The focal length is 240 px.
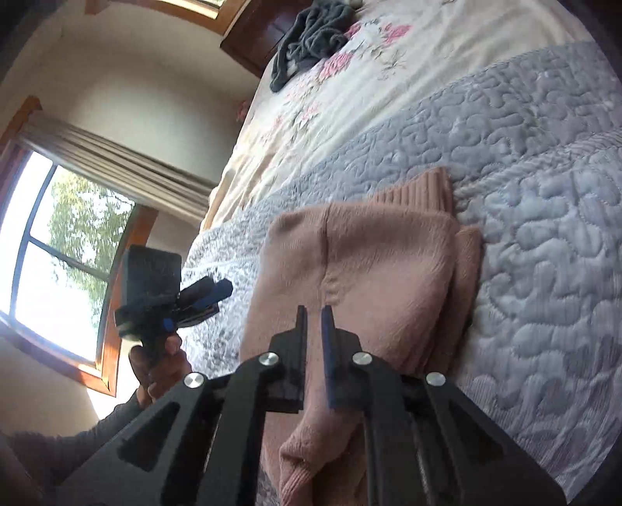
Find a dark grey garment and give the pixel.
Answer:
[311, 35]

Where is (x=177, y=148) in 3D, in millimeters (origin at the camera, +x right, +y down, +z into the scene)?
(-1055, -842, 1526)

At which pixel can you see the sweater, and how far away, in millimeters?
[381, 265], 162 millimeters

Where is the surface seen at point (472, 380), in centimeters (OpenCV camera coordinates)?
(10.3, 8.0, 11.2)

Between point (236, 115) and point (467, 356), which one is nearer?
point (467, 356)

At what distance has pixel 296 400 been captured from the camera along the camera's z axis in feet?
0.215

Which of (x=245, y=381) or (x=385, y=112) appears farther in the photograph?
(x=385, y=112)

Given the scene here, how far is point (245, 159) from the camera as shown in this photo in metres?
0.907

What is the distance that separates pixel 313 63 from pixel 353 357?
3.390 feet

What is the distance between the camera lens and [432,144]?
0.221 meters

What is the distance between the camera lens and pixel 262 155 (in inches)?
28.63

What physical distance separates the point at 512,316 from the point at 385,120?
1.037 ft

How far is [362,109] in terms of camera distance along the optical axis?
1.250 ft

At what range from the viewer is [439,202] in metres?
0.178

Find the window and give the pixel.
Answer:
[51, 241]

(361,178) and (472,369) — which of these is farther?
(361,178)

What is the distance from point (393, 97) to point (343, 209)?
268 millimetres

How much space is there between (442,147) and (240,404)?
0.270m

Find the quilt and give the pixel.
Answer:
[544,194]

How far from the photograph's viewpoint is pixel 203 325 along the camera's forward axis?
2.007 ft

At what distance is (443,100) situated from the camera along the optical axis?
0.217 meters
